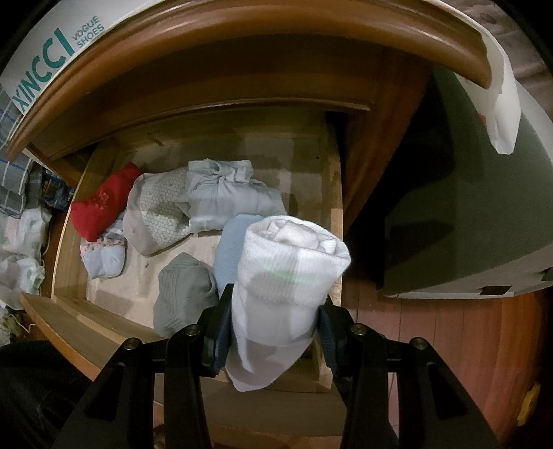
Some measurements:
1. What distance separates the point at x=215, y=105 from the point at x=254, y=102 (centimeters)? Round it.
About 3 cm.
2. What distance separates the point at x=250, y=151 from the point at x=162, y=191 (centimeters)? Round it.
About 12 cm.
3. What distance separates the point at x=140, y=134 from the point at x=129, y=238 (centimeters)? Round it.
About 17 cm.
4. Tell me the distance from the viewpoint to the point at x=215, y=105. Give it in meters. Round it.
0.12 m or so.
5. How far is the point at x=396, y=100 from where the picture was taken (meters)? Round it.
Roughly 0.09 m from the viewpoint.
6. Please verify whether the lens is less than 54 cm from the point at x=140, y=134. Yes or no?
Yes.
